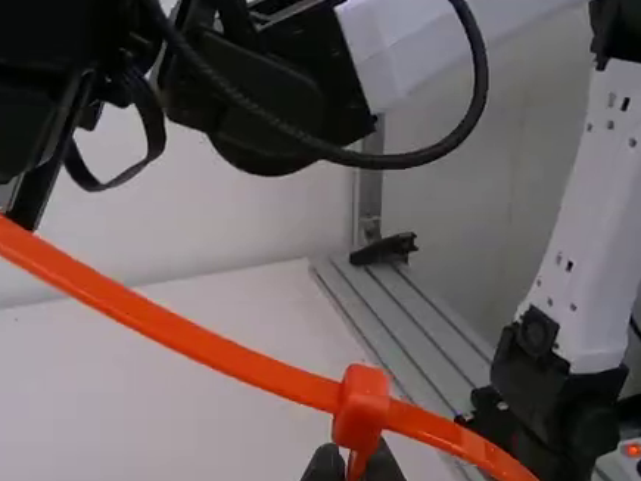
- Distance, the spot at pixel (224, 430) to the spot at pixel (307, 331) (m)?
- approx. 0.200 metres
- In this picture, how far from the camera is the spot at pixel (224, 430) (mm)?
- approx. 602 millimetres
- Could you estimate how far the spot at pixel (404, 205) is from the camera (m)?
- approx. 0.987 metres
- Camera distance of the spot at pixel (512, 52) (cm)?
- approx. 94.9 centimetres
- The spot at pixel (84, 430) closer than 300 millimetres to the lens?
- nope
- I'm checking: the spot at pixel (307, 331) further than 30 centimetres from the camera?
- yep
